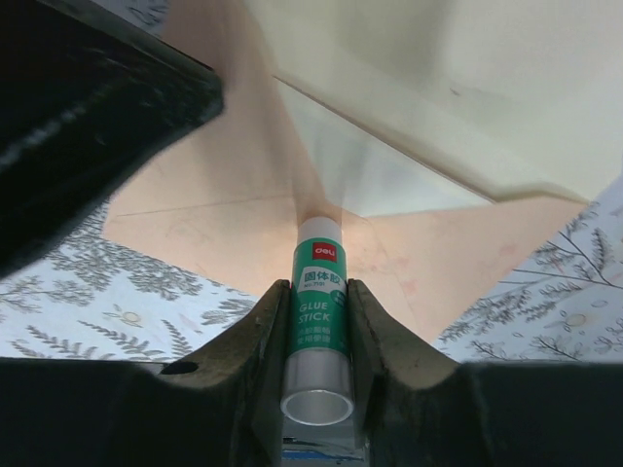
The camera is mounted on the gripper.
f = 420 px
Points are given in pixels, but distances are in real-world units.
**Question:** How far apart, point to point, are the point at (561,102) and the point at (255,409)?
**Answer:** The distance is about 13.4 cm.

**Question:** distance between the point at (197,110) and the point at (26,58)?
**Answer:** About 4.5 cm, straight-line.

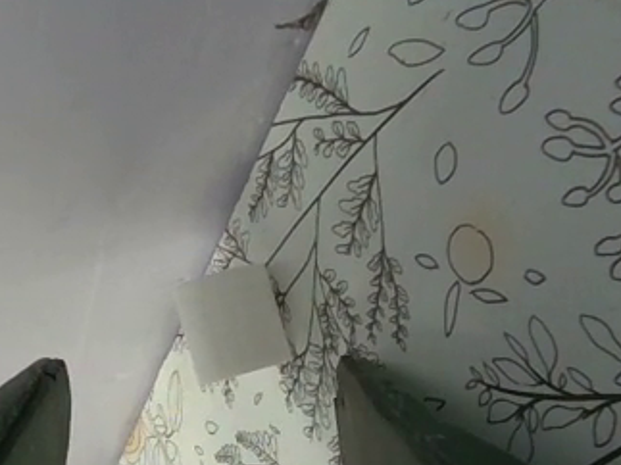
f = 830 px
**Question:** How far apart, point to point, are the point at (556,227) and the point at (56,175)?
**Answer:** The distance is about 8.4 cm.

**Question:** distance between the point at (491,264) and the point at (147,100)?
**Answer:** About 6.3 cm, straight-line.

